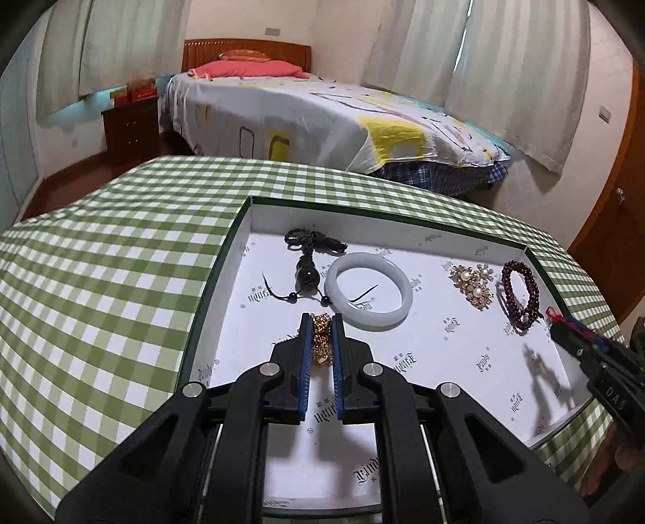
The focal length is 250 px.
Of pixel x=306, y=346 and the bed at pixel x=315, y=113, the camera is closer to pixel x=306, y=346.
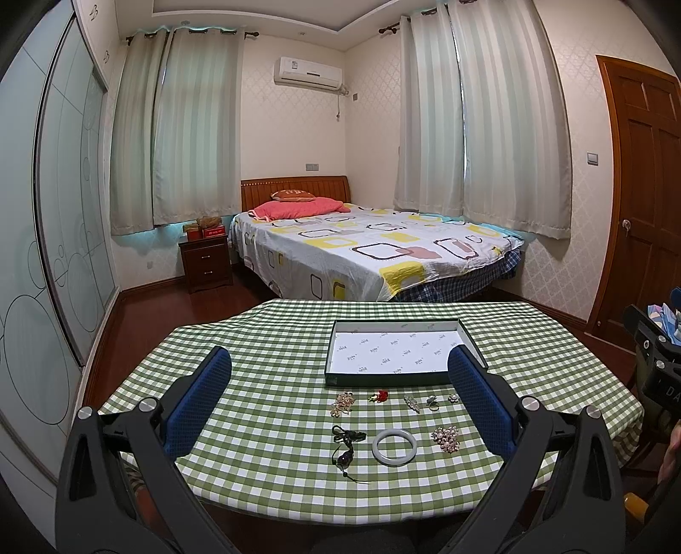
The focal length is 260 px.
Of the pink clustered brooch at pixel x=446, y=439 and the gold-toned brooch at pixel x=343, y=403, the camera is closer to the pink clustered brooch.
